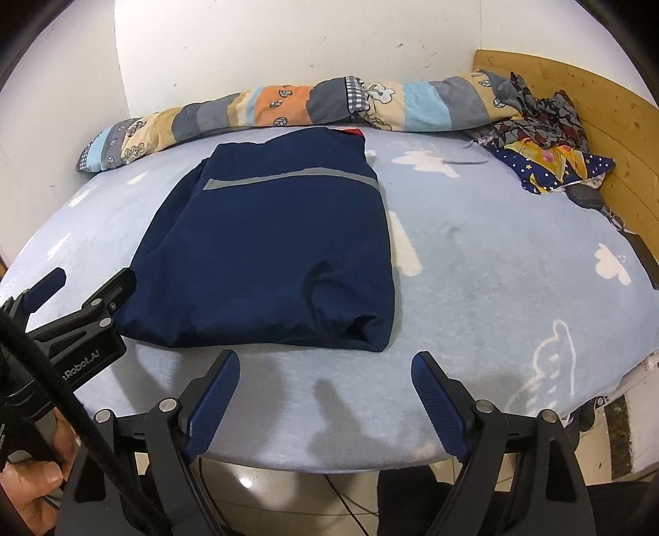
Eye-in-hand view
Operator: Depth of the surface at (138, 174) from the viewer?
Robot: About 54.5 cm.
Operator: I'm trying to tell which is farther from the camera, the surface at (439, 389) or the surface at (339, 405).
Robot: The surface at (339, 405) is the farther one.
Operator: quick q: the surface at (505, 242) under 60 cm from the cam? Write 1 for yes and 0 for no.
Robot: 1
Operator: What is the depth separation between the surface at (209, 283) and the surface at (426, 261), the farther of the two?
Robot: 5.5 cm farther.
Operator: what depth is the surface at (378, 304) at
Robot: Estimated at 17.5 cm.
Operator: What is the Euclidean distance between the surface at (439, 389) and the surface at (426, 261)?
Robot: approx 18.2 cm
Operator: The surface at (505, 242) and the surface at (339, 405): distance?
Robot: roughly 27.7 cm
